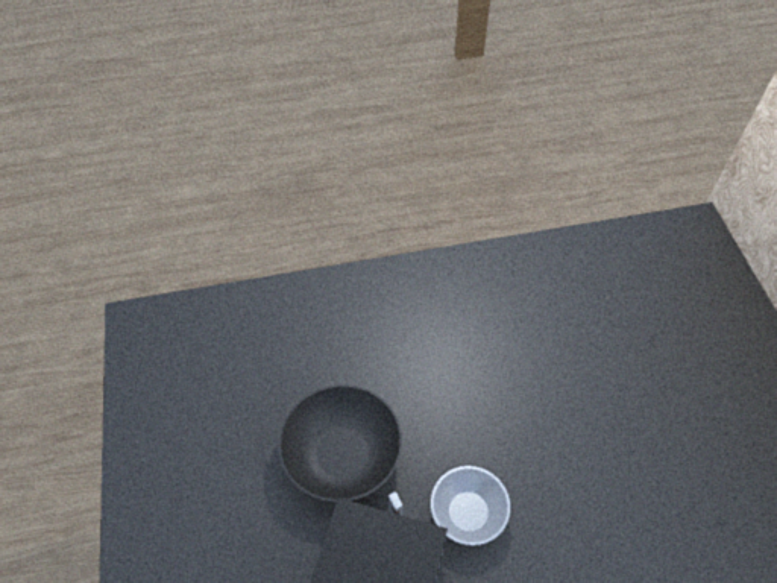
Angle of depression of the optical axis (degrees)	56
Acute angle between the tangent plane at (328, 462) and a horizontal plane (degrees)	0
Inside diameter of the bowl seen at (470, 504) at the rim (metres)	0.090
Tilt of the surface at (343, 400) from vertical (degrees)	37
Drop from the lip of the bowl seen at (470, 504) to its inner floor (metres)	0.027
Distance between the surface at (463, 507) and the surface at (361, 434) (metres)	0.160
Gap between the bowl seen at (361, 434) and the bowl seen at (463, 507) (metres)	0.053
